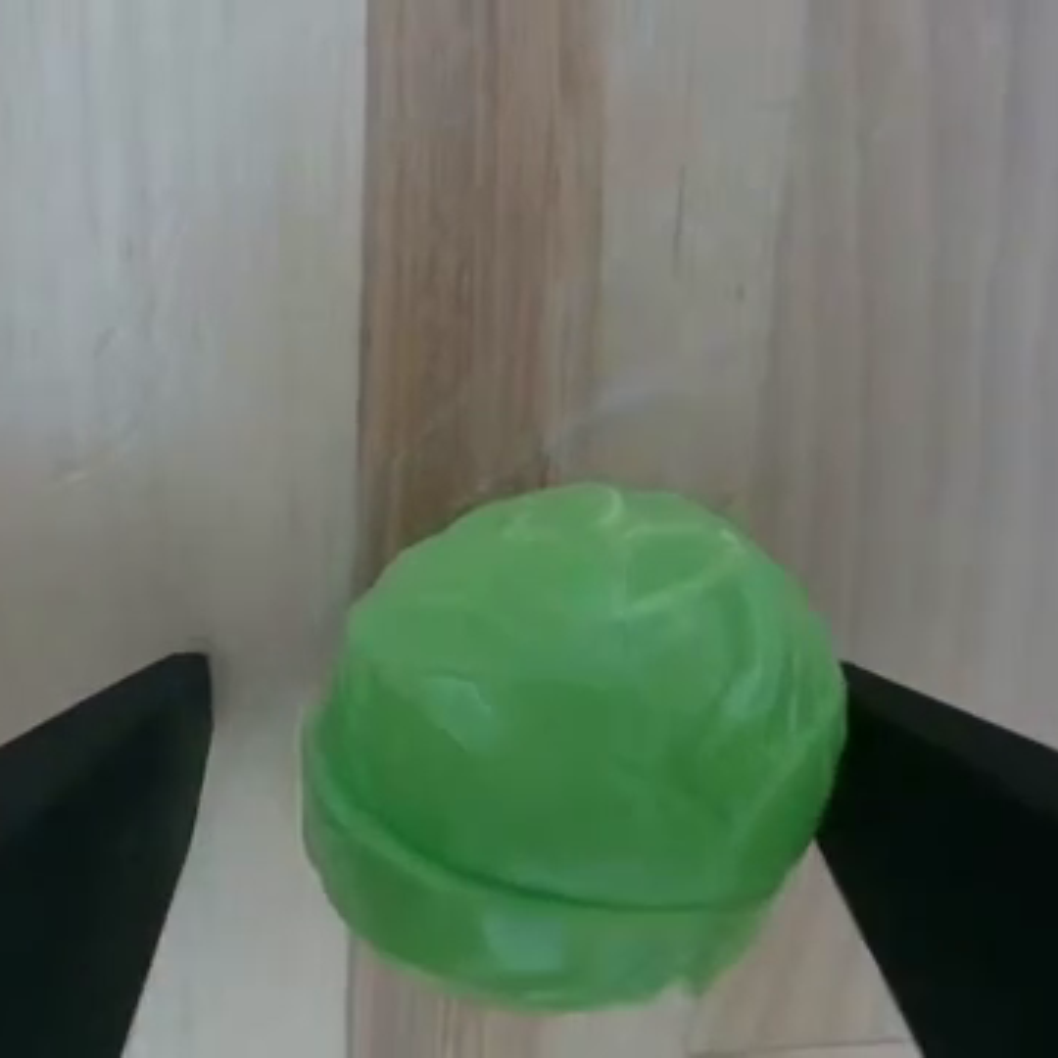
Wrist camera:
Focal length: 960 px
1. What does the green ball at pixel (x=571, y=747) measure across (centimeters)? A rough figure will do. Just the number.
4
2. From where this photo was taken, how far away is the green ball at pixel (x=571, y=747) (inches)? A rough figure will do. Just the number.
3
